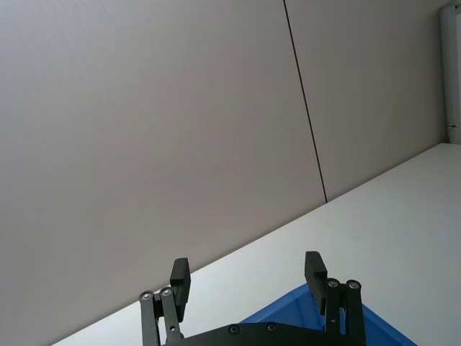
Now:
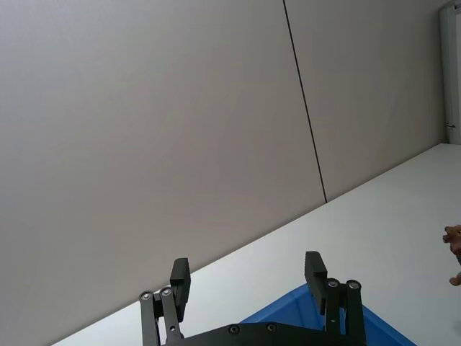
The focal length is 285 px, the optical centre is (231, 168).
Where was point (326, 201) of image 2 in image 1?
[326, 201]
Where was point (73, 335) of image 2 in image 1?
[73, 335]
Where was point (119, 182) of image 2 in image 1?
[119, 182]
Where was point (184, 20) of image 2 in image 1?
[184, 19]
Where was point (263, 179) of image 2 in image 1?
[264, 179]
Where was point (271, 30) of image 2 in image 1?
[271, 30]
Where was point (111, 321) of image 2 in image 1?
[111, 321]
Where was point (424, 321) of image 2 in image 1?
[425, 321]
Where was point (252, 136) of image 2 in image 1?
[252, 136]
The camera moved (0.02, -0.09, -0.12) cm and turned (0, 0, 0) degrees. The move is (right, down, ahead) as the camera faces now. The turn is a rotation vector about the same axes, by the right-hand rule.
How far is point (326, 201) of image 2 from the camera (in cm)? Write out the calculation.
In image 1: (326, 201)
Lens distortion: small
Corrected for the turn = (326, 201) rotated by (0, 0, 0) degrees = (326, 201)
Shift in x = 326 - 326 = 0 px, too small to triangulate
Estimated depth: about 68.9 cm
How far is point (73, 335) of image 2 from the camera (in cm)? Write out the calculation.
In image 1: (73, 335)
Lens distortion: small
Corrected for the turn = (73, 335) rotated by (0, 0, 0) degrees = (73, 335)
Shift in x = 73 - 73 = 0 px, too small to triangulate
Estimated depth: about 47.9 cm
